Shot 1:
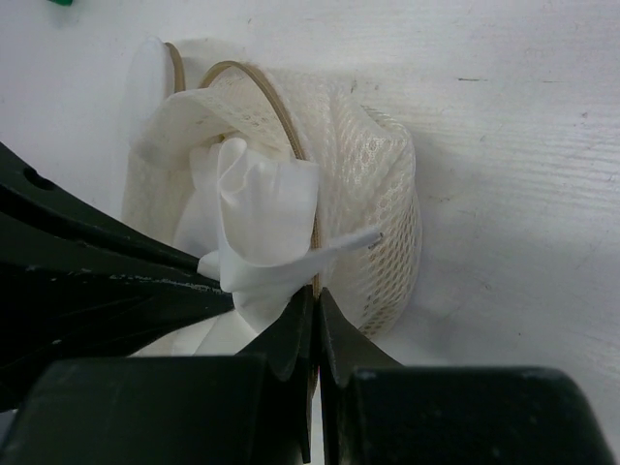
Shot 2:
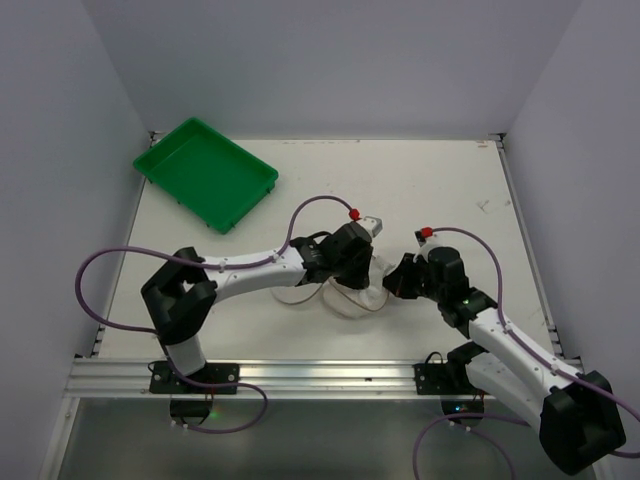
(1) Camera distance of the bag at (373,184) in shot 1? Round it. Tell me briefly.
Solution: It's roughly 0.14 metres from the lens.
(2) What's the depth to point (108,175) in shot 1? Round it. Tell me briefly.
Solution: Roughly 0.37 metres.
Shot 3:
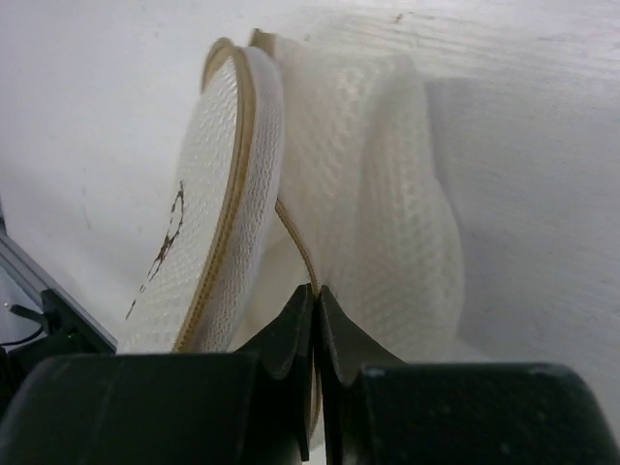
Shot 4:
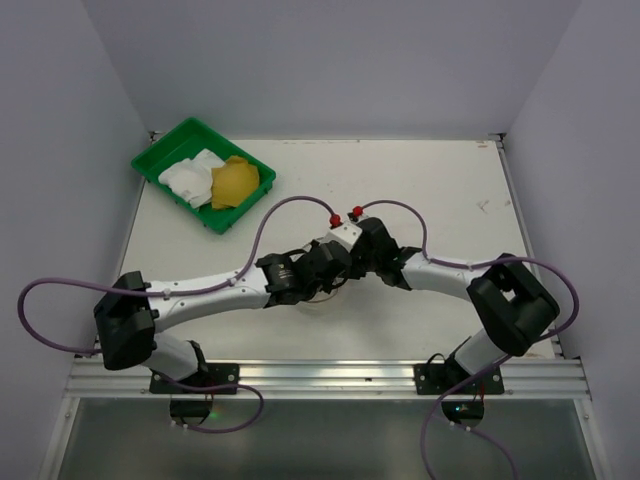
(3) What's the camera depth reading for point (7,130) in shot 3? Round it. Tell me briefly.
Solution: Looks like 0.44 metres.
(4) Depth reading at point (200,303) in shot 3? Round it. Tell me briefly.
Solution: Looks like 0.11 metres.
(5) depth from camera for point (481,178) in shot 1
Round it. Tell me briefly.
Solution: Close to 0.18 metres.
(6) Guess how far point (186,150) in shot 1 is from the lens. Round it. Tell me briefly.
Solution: About 0.19 metres.
